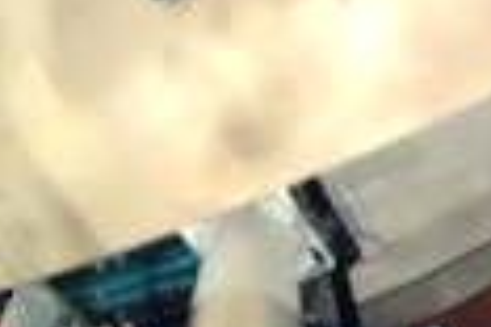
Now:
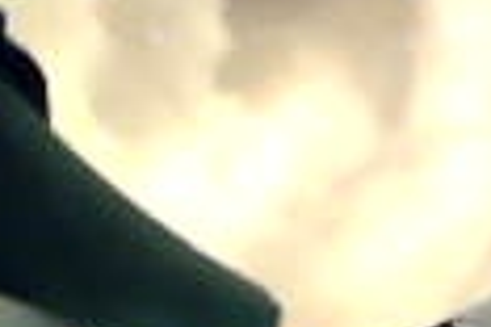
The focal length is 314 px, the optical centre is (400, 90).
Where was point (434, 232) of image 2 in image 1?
[335, 53]
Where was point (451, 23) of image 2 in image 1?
out of view
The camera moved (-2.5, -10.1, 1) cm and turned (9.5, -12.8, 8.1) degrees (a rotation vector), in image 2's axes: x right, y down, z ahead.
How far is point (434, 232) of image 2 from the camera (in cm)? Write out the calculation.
Same point in image 1: (335, 53)
Lens distortion: too large to triangulate
Depth ≈ 24.6 cm
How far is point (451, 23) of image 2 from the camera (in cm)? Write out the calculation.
Same point in image 1: out of view, so can't triangulate
Depth ≈ 22.8 cm
